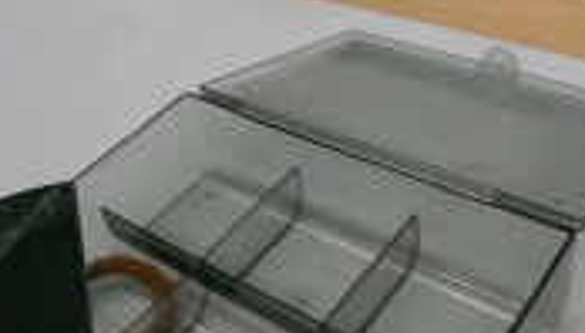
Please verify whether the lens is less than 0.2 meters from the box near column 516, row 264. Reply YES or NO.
NO.
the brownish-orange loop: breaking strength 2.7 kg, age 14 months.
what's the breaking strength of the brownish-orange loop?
its breaking strength is 2.7 kg.
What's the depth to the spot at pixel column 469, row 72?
0.37 meters.
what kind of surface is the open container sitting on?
it's sitting on a plain, pale whitish-grey surface.
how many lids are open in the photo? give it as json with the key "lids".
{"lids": 1}
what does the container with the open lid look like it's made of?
it looks like it's made of see-through, grey-tinted plastic.
